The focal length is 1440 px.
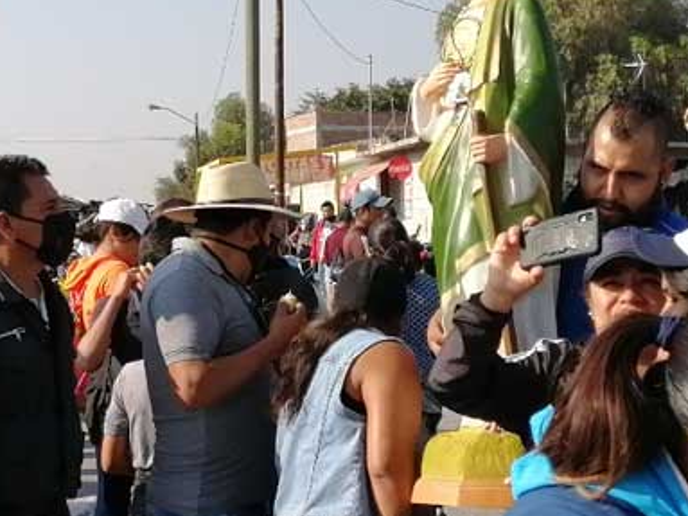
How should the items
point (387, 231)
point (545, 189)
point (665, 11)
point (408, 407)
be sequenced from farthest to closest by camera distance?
point (665, 11) → point (387, 231) → point (545, 189) → point (408, 407)

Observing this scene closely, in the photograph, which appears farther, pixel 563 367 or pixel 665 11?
pixel 665 11

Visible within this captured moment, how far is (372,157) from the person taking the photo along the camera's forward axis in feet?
132

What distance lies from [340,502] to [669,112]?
1.27 meters

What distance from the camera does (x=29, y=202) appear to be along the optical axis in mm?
4089

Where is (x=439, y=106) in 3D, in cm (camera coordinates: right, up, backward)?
(31, 49, -464)

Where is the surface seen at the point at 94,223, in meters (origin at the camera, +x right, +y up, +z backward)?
(-1.69, 0.23, -9.68)

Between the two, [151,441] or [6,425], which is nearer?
[6,425]

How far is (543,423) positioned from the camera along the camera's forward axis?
2054 millimetres

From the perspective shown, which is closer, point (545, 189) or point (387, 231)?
point (545, 189)

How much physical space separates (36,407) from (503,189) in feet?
4.99

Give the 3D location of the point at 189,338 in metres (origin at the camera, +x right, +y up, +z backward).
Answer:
(-0.43, -0.22, -3.95)

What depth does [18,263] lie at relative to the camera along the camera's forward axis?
13.2ft

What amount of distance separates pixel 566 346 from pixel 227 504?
3.92 feet

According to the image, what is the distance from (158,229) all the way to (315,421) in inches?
135

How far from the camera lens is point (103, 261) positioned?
7495 millimetres

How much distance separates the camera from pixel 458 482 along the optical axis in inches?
140

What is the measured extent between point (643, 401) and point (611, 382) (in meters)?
0.05

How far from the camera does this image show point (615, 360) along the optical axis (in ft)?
5.82

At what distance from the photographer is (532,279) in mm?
2797

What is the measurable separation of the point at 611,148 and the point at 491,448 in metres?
0.81

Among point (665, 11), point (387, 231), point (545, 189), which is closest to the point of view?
point (545, 189)

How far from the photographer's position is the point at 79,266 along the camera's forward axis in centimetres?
830
